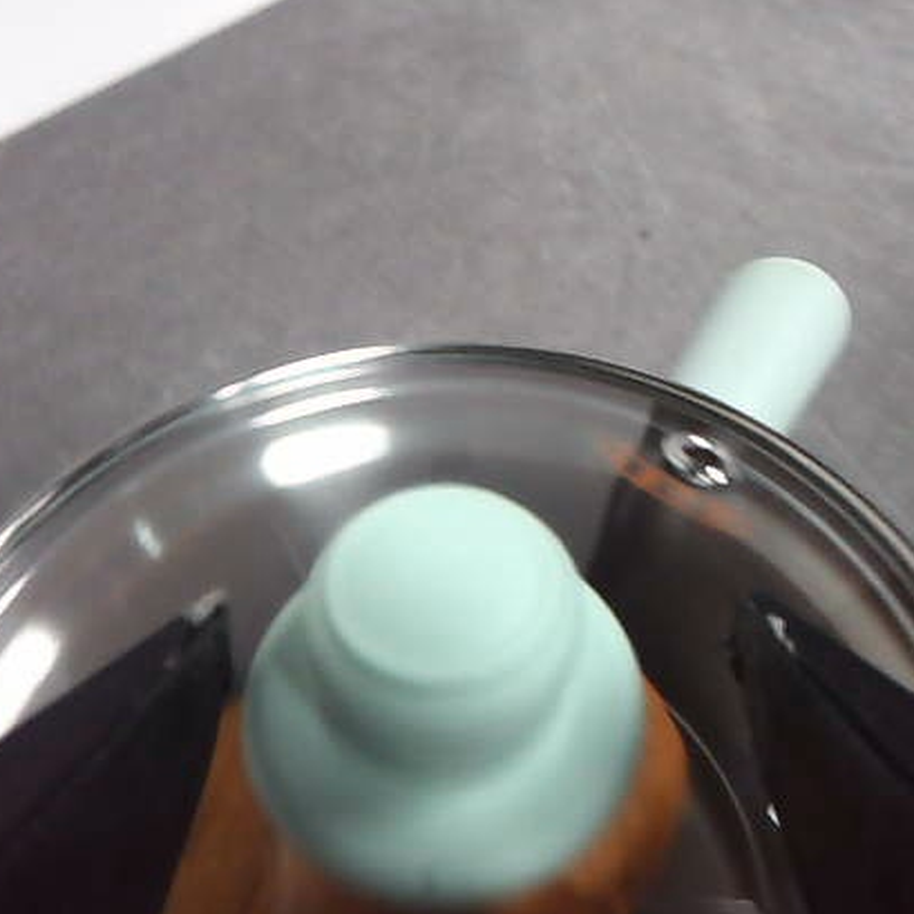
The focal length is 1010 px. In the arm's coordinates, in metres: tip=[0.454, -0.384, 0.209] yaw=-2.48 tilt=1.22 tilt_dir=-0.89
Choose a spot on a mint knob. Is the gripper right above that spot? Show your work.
Mint knob: at (439, 687)
Spot straight below the gripper: (492, 629)
Gap right in the image: about -0.004 m
Gap up in the image: about -0.016 m
Image right, in the arm's axes = (cos(yaw), sin(yaw)) = (cos(-2.48), sin(-2.48)) = (-0.789, -0.614)
Image up, in the arm's axes = (-sin(yaw), cos(yaw)) = (0.614, -0.789)
Move = gap right * image right + gap up * image up = -0.004 * (-0.789, -0.614) + (-0.016) * (0.614, -0.789) = (-0.007, 0.015) m
Target = tip + move = (0.454, -0.384) + (-0.007, 0.015) = (0.447, -0.369) m
Length of the move = sqrt((-0.007)^2 + 0.015^2) = 0.017 m
Lined up (within 0.02 m)? 0.017 < 0.02, so yes
